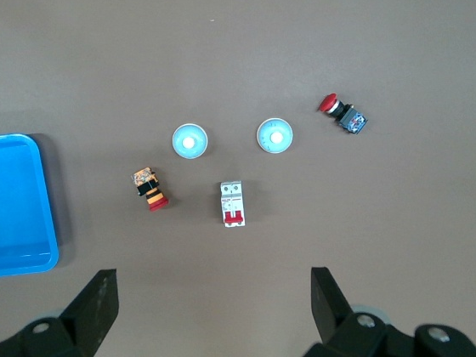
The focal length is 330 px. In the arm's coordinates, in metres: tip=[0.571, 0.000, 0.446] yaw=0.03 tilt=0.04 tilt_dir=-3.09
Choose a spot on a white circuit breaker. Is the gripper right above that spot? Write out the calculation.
White circuit breaker: at (230, 189)
Going straight down, the gripper lands at: (237, 158)
Error right in the image ≈ -0.011 m
Error up in the image ≈ -0.049 m
Image right, in the arm's axes = (cos(yaw), sin(yaw)) = (cos(0.03), sin(0.03)) = (1.000, 0.030)
Image up, in the arm's axes = (-sin(yaw), cos(yaw)) = (-0.030, 1.000)
Move = error right × image right + error up × image up = -0.011 × (1.000, 0.030) + (-0.049) × (-0.030, 1.000) = (-0.010, -0.049) m
New position = tip + move = (0.571, 0.000) + (-0.010, -0.049) = (0.561, -0.049) m
Length of the move = √((-0.010)² + (-0.049)²) = 0.050 m
Lined up (within 0.02 m)? 0.050 ≥ 0.02, so no
